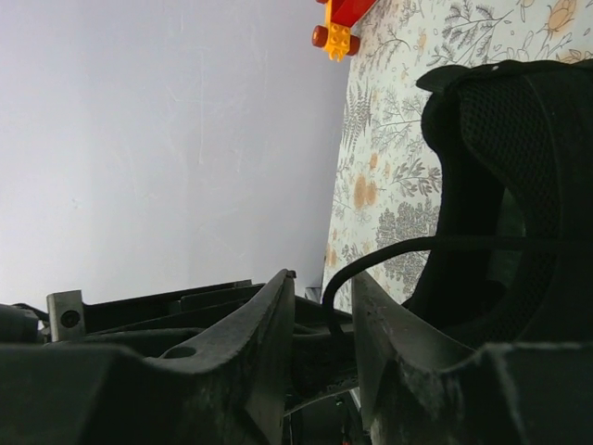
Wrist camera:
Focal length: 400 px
Given the gripper's current pointing direction, how far ahead of the fingertips is the black shoe @ 573,144, in cm?
=> 0.6
The black shoe @ 573,144, left or right of the fingertips, and how much, in cm?
=> right by 7.0
